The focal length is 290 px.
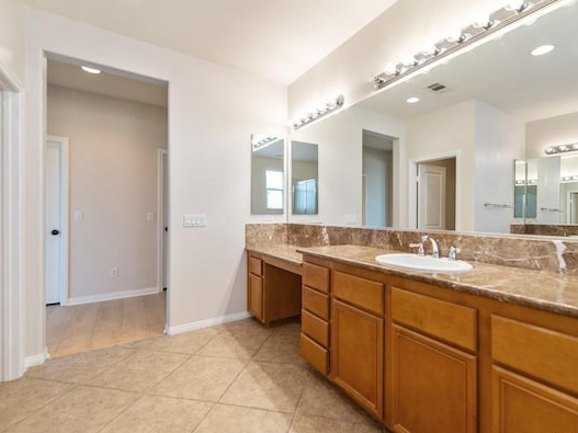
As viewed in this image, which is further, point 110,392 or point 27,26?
point 27,26

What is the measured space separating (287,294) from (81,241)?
277 centimetres

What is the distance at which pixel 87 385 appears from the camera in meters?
2.04

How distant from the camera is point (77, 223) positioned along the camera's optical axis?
384cm

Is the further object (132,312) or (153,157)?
(153,157)

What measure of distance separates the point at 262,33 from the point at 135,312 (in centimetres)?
323

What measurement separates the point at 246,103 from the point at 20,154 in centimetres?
190

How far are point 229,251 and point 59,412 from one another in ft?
5.54

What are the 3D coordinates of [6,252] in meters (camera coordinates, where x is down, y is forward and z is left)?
(0.24, 2.11, 1.88)

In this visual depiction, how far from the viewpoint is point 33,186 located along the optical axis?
2353 millimetres

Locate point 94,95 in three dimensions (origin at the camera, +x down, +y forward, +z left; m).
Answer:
(-1.53, 3.89, 2.43)

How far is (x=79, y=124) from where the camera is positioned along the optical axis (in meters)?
3.82

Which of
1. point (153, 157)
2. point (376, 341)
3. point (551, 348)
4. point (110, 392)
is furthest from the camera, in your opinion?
point (153, 157)

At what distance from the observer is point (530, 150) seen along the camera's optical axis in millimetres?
1381

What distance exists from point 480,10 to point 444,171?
912 mm

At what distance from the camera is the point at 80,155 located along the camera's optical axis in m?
3.84

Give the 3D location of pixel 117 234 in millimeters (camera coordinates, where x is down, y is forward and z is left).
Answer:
(234, 4052, 2251)

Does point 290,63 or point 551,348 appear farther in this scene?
point 290,63

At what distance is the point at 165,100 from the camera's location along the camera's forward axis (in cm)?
402

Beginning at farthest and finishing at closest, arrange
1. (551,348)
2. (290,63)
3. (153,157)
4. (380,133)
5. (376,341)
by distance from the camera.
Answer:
1. (153,157)
2. (290,63)
3. (380,133)
4. (376,341)
5. (551,348)

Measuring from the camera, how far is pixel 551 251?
1.23 meters

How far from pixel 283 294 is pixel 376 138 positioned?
1744 mm

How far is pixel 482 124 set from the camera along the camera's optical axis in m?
1.61
